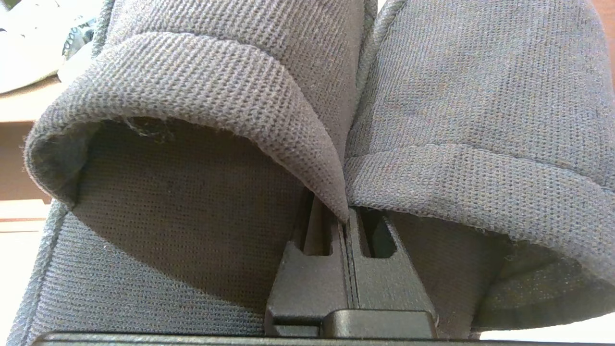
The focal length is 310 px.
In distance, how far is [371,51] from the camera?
0.458ft

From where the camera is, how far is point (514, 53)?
4.95 inches

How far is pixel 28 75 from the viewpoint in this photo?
730 millimetres

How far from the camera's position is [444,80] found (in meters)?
0.128

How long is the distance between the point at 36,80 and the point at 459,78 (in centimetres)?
94.0

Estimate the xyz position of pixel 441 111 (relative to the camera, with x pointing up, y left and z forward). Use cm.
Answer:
(2.5, -5.2, 12.2)

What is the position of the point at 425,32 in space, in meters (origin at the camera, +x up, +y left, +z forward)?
(0.062, -0.051, 0.136)

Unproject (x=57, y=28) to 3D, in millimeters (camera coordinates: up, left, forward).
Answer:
(343, 588, 725)

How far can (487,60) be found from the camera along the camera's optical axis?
0.417 feet

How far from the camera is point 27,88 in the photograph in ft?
2.334

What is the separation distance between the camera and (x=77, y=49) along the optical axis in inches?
27.52

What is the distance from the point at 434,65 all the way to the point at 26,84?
93.3 centimetres

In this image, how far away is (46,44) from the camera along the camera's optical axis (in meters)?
0.735

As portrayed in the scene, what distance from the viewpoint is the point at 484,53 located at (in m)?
0.129
